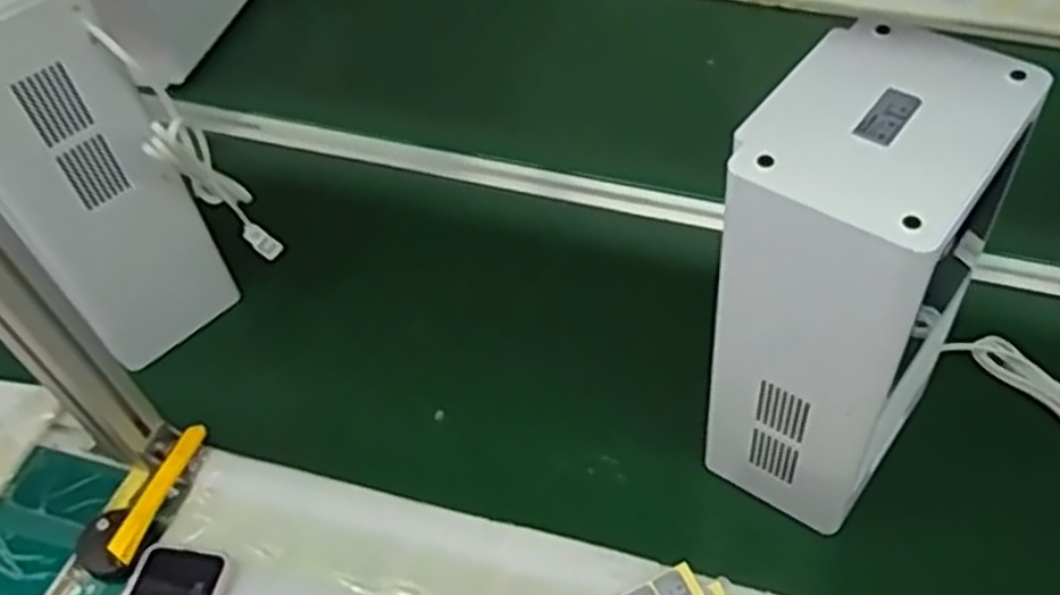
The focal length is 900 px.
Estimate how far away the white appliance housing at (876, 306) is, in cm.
69.3
